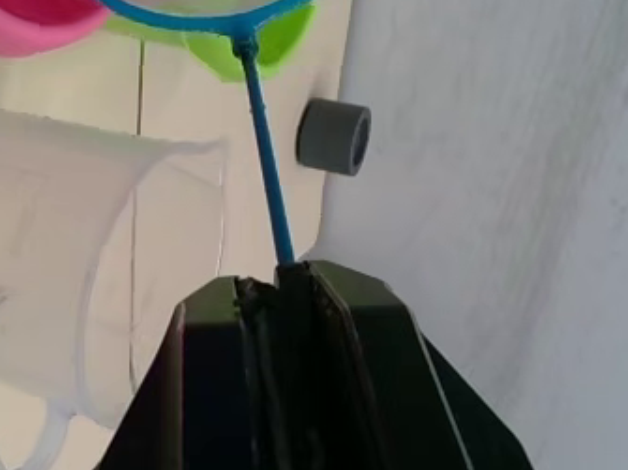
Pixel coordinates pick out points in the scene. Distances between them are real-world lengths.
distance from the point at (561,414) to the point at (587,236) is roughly 19.5 centimeters
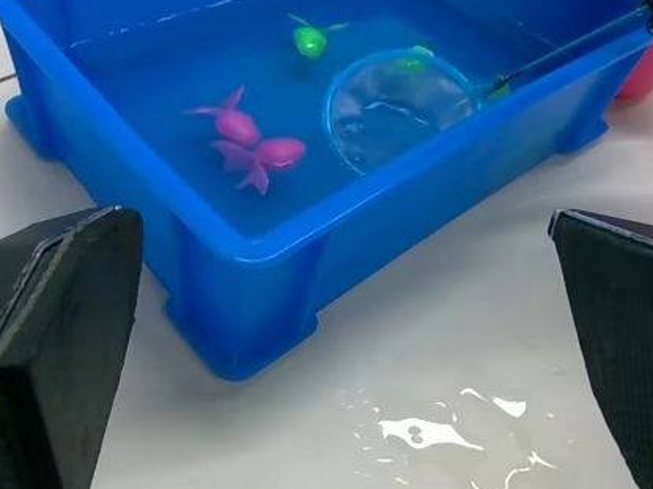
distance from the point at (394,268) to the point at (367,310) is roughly 2.5 centimeters
